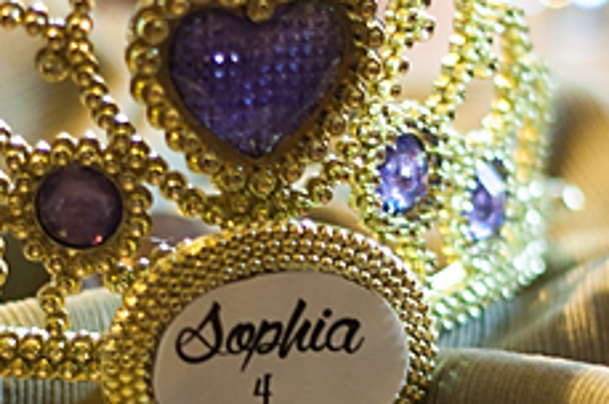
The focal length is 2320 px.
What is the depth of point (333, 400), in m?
0.352
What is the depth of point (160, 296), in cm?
34.3
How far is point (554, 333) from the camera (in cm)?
36.9
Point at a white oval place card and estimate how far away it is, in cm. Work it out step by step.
Location: (267, 341)
Endpoints: (102, 376), (426, 309)
Size in pixels = √((426 − 102)² + (376 − 309)²) = 331 px
Physical size ≈ 5.0 cm
Depth = focal length × physical size / size in pixels = 2320 × 5.0 / 331 = 35.0 cm
